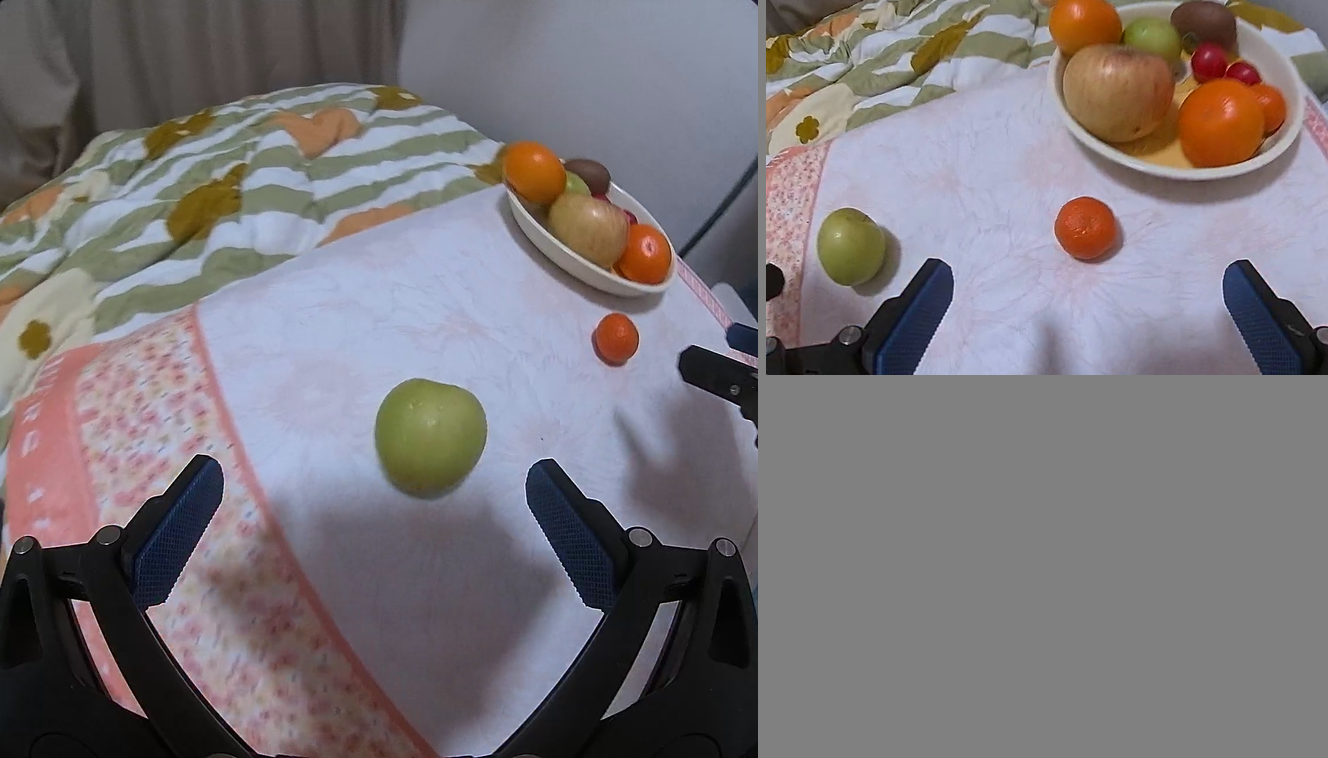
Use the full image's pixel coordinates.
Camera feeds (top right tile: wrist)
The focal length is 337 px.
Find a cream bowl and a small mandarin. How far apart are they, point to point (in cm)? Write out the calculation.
Cream bowl: pixel (1281, 148), depth ≈ 18.7 cm
Small mandarin: pixel (1085, 227), depth ≈ 18.2 cm
Gap across the image ≈ 13.2 cm
Depth gap = 18.7 - 18.2 = 0.5 cm
Total distance = sqrt(gap across the image^2 + depth gap^2) = sqrt(13.2^2 + 0.5^2) = 13.2 cm
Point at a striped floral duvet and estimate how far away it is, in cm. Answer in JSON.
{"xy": [953, 28], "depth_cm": 68.6}
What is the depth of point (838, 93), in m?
0.60
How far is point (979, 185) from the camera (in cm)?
23.8
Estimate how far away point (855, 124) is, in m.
0.57
